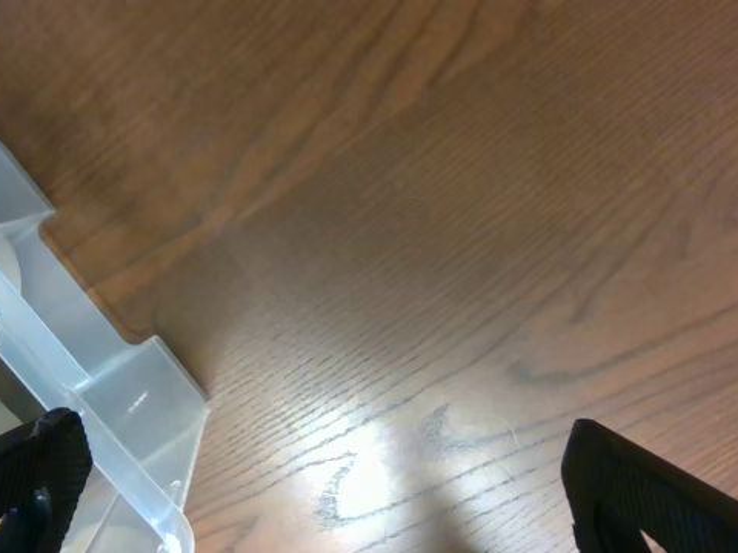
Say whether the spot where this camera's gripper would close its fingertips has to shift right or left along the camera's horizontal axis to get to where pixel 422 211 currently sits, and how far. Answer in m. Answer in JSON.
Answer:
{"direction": "right", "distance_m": 0.043}

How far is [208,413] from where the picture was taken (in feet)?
1.105

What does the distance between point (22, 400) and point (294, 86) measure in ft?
0.920

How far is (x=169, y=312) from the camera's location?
1.051 feet

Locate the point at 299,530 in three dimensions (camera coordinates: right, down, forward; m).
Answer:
(-0.052, 0.186, 0.361)

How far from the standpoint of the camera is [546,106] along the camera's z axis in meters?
0.314

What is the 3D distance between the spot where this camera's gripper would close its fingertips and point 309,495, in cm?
29.1

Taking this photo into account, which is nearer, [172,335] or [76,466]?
[76,466]

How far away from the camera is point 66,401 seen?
0.190 meters

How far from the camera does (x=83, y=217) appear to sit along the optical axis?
30.3 cm

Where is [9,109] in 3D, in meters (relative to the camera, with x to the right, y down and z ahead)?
(-0.223, -0.104, 0.286)

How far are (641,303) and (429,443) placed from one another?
0.552 ft

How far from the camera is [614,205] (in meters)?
0.330

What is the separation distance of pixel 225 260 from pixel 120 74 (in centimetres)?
13.0

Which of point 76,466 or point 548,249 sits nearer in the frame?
point 76,466

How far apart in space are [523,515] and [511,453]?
0.051 metres

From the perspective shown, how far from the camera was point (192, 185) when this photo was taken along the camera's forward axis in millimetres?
305

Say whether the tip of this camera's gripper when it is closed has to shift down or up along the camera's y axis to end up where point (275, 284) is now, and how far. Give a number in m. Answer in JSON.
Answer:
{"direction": "up", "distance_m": 0.029}

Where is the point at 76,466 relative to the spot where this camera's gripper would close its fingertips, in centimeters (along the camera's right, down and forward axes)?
(-4.7, 0.3, -0.3)

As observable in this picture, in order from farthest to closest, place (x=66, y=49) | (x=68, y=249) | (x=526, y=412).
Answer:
(x=526, y=412), (x=68, y=249), (x=66, y=49)

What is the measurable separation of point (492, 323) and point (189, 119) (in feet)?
0.768

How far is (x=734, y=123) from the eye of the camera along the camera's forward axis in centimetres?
32.5

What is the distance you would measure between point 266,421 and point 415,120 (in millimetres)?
223

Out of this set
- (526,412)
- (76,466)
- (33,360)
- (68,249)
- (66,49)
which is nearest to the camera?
(76,466)

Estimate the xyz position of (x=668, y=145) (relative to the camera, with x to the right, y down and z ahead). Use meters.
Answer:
(0.183, -0.081, 0.325)

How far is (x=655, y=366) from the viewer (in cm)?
35.5
